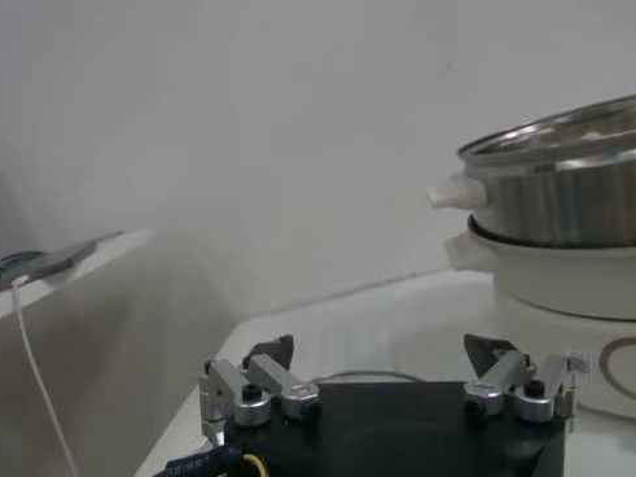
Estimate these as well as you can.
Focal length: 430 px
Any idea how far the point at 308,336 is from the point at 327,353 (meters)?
Going straight from the point at 308,336 to the point at 327,353 covers 0.071 meters.
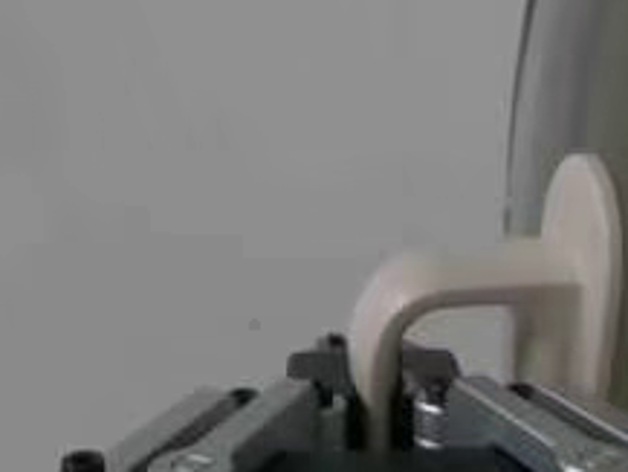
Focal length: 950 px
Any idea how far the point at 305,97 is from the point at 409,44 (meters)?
Going straight from the point at 305,97 to the point at 409,44 covers 0.061 meters.
